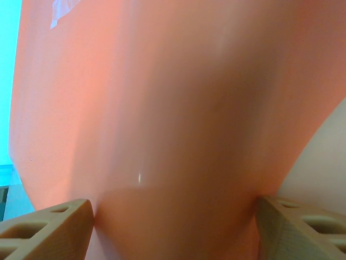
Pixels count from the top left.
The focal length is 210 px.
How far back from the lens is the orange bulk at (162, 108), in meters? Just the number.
0.081
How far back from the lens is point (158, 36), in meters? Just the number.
0.080
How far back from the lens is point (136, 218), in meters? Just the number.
0.088
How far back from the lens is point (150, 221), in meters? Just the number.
0.086
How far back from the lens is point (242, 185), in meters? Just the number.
0.086
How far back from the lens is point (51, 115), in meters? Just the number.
0.137
